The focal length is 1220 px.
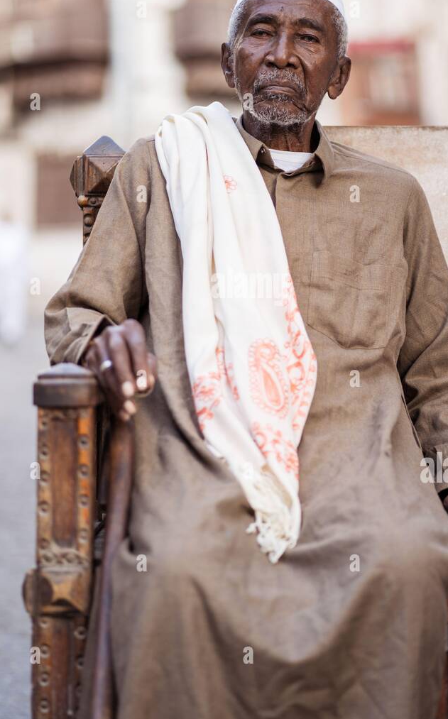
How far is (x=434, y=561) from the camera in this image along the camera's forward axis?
2499mm

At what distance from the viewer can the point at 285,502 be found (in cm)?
265

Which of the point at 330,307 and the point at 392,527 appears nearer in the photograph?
the point at 392,527

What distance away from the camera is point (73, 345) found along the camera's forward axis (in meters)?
2.77

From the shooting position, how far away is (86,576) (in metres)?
2.57

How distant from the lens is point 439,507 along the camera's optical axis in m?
2.74

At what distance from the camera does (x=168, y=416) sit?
2.82 meters

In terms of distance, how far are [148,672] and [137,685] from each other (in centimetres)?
3

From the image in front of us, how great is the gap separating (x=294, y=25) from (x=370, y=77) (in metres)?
18.1

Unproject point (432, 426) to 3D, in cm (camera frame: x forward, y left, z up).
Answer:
(311, -53, -17)

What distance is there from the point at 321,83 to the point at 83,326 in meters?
0.95

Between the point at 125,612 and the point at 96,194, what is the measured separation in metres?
1.33

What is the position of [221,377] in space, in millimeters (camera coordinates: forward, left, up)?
(2781, 6, -40)

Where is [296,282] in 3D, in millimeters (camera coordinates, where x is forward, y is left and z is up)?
(3037, -181, 194)

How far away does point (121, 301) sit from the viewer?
297 centimetres

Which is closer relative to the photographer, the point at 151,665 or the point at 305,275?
the point at 151,665

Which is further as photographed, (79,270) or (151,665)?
(79,270)

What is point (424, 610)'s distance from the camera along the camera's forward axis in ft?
8.07

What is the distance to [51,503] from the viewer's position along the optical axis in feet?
8.49

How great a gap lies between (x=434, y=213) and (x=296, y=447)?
47.2 inches

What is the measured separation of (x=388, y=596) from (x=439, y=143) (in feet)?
5.53
